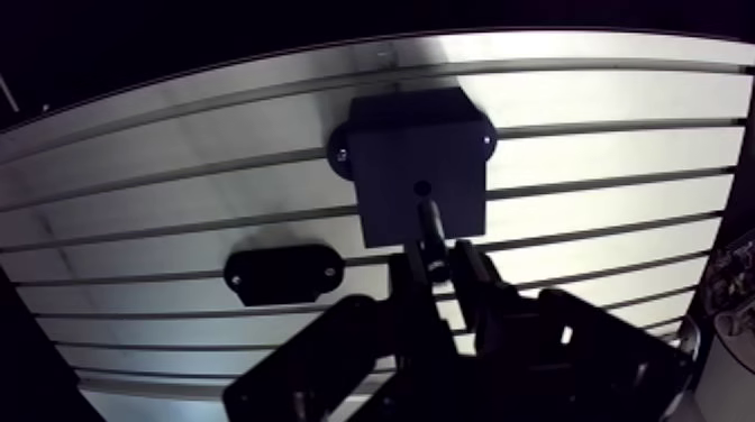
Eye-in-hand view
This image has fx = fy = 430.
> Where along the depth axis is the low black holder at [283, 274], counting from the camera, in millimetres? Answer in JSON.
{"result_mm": 346}
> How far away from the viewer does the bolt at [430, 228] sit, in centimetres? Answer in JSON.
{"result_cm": 18.8}
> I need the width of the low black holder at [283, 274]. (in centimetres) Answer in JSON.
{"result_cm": 4.6}
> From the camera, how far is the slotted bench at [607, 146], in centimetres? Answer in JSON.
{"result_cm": 29.4}
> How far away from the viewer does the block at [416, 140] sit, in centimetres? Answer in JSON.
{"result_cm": 22.4}
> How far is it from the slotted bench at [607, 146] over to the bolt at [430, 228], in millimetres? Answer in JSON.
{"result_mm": 202}
